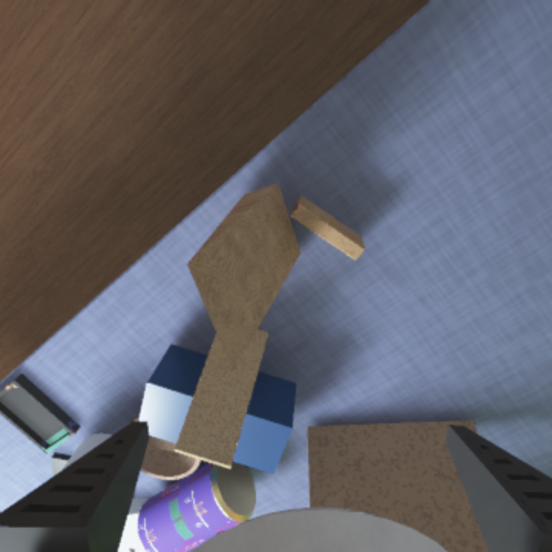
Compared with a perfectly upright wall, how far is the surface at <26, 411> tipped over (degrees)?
~90 degrees
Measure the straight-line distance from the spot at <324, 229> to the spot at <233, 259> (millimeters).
~99 mm
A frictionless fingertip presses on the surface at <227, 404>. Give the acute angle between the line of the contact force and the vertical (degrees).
~56 degrees
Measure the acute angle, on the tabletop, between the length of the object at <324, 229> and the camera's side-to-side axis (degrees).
~33 degrees
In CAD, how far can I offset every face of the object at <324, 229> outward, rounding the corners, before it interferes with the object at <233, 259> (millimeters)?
~6 mm
